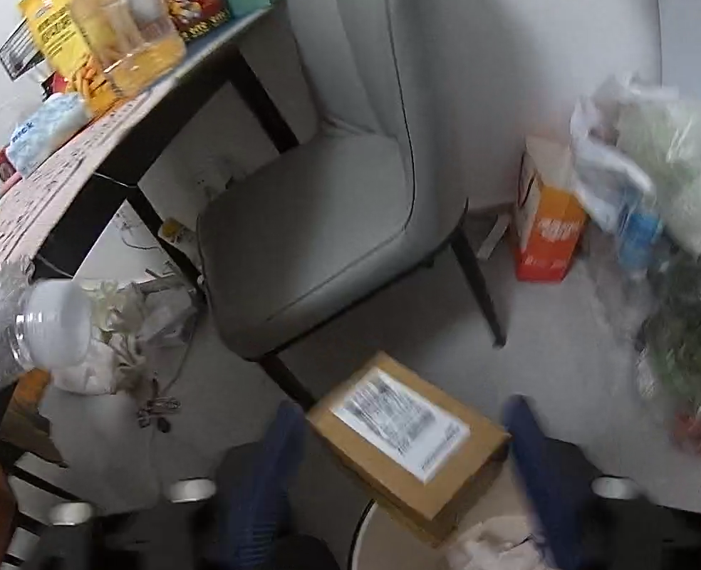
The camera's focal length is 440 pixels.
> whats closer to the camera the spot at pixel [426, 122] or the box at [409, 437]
box at [409, 437]
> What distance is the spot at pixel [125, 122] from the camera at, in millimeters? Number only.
357
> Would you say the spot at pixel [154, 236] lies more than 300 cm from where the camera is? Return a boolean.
false
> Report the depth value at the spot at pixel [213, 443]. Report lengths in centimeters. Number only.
100.9
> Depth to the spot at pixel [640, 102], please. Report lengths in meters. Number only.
0.546
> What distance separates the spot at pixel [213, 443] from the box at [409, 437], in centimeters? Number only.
104.2
